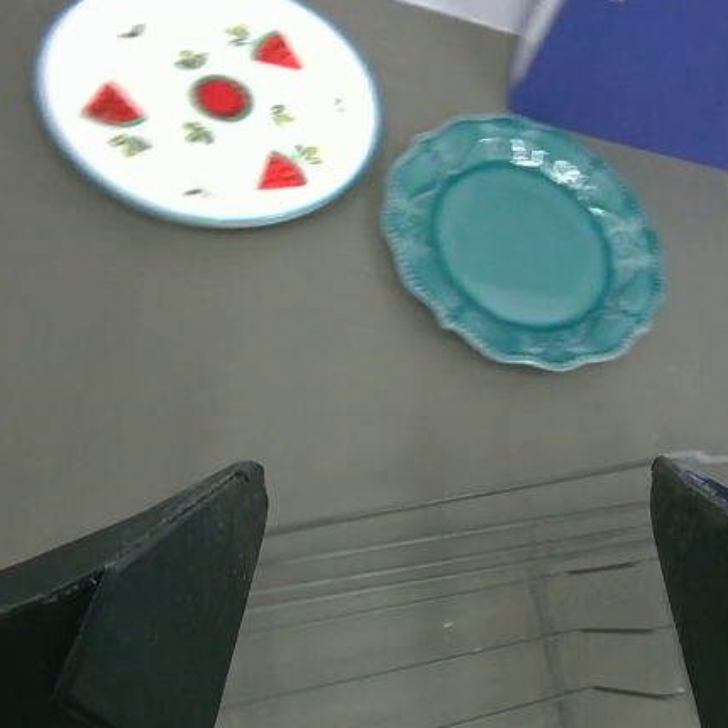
Which way must the camera pan, left or right, for the teal plate at pixel (518, 237) to arrive at the middle of the frame? -> right
Which side edge, right or left, could the teal plate at pixel (518, 237) reach only after the longer sideways trip? -> left
